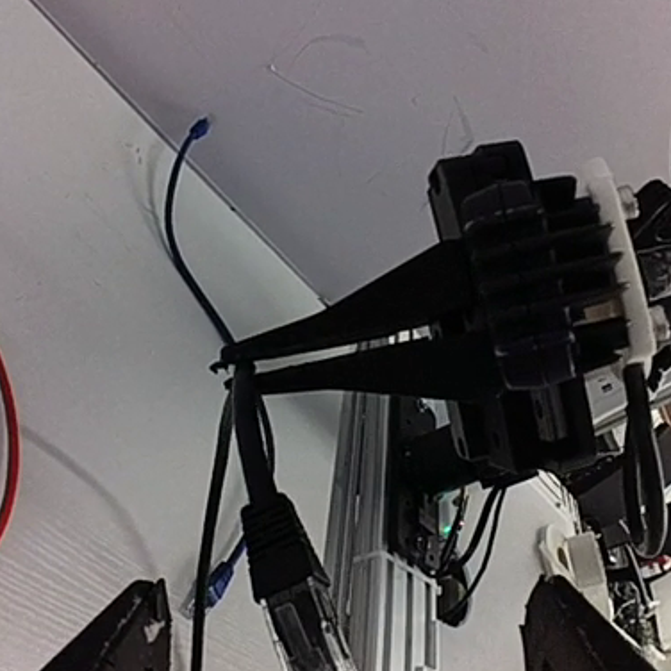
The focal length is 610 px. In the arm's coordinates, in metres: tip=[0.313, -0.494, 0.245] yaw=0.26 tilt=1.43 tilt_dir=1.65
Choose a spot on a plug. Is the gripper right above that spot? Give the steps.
Plug: pixel (288, 579)
Spot straight below the gripper: (282, 633)
Error right in the picture ~ 0.000 m
Error up in the picture ~ 0.012 m
Picture right, in the arm's axes = (cos(yaw), sin(yaw)) = (cos(0.26), sin(0.26)) = (0.966, 0.257)
Picture up, in the arm's axes = (-sin(yaw), cos(yaw)) = (-0.257, 0.966)
Move = error right * picture right + error up * picture up = 0.000 * (0.966, 0.257) + 0.012 * (-0.257, 0.966) = (-0.003, 0.012) m
Goal = tip + move = (0.313, -0.494) + (-0.003, 0.012) = (0.310, -0.482) m
Distance to move = sqrt((-0.003)**2 + 0.012**2) = 0.012 m
Lined up (within 0.02 m)? 0.012 < 0.02, so yes
